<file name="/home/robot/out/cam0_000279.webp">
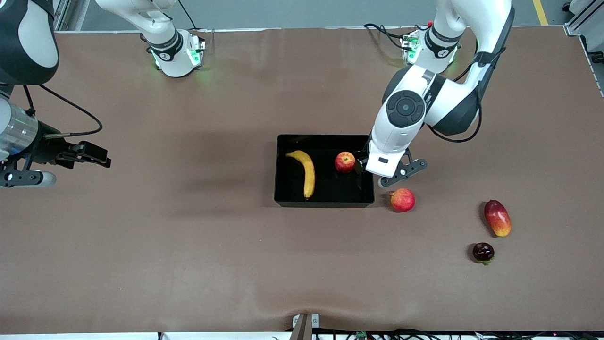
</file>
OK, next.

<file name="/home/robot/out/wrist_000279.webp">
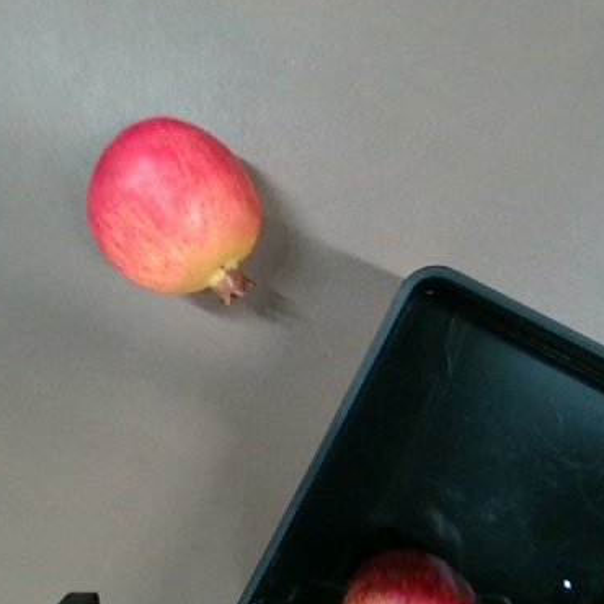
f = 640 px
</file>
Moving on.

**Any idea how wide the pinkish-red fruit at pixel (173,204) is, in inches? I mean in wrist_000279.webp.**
About 3.0in.

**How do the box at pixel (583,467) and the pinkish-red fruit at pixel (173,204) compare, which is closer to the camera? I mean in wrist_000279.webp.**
The pinkish-red fruit.

